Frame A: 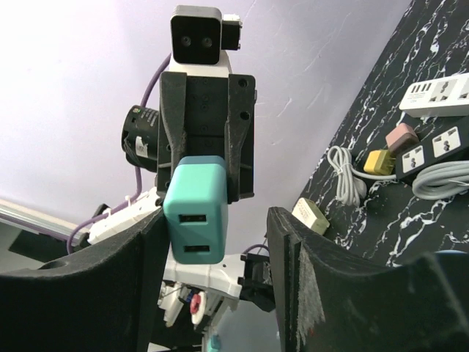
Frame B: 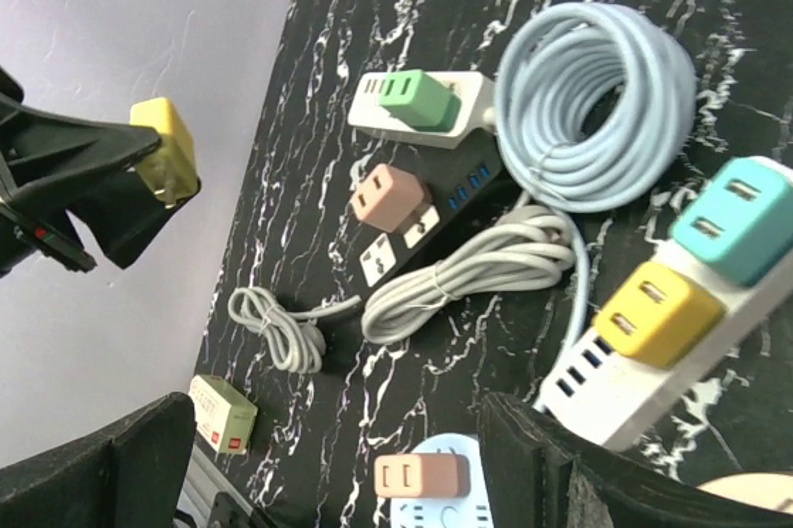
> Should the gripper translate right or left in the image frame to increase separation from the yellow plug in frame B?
right
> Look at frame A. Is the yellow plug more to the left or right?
right
